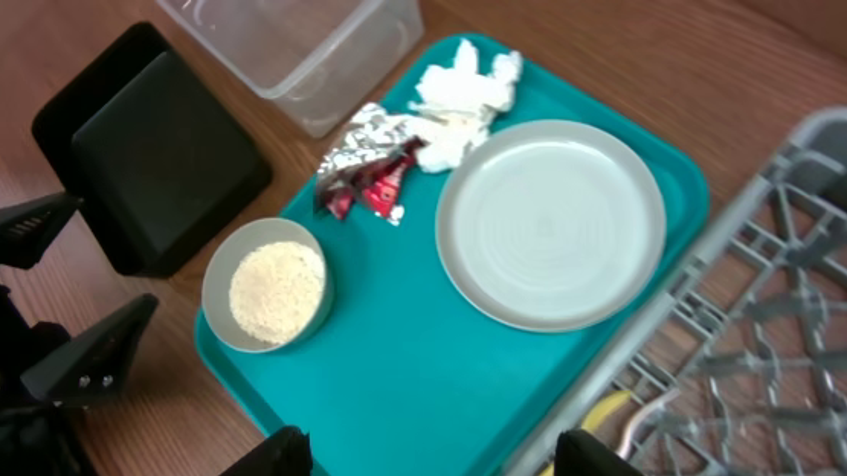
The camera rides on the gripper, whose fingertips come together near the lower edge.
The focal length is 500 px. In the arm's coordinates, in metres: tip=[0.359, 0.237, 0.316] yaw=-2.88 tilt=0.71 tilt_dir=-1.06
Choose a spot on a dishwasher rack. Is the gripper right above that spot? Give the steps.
Dishwasher rack: pixel (779, 327)
Where the gripper would land: (514, 415)
Offset right in the picture ≈ 0.196 m
Offset up in the picture ≈ 0.064 m
Picture right, in the arm's axes = (cos(yaw), sin(yaw)) = (cos(-2.88), sin(-2.88)) = (-0.966, -0.259)
Picture up, in the arm's axes = (-sin(yaw), cos(yaw)) = (0.259, -0.966)
Move = offset right · picture right + offset up · picture up = 0.196 · (-0.966, -0.259) + 0.064 · (0.259, -0.966) = (-0.173, -0.113) m
Target = tip + move = (0.359, 0.237) + (-0.173, -0.113) = (0.186, 0.124) m
Distance to move = √((-0.173)² + (-0.113)²) = 0.207 m
Lined up (within 0.02 m)? 0.207 ≥ 0.02, so no
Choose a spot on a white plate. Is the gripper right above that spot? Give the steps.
White plate: pixel (551, 211)
Where the gripper would land: (514, 415)
Offset right in the picture ≈ 0.038 m
Offset up in the picture ≈ 0.172 m
Picture right, in the arm's axes = (cos(yaw), sin(yaw)) = (cos(-2.88), sin(-2.88)) = (-0.966, -0.259)
Picture up, in the arm's axes = (-sin(yaw), cos(yaw)) = (0.259, -0.966)
Move = offset right · picture right + offset up · picture up = 0.038 · (-0.966, -0.259) + 0.172 · (0.259, -0.966) = (0.008, -0.176) m
Target = tip + move = (0.359, 0.237) + (0.008, -0.176) = (0.367, 0.061) m
Distance to move = √(0.008² + (-0.176)²) = 0.176 m
Lined up (within 0.02 m)? 0.176 ≥ 0.02, so no
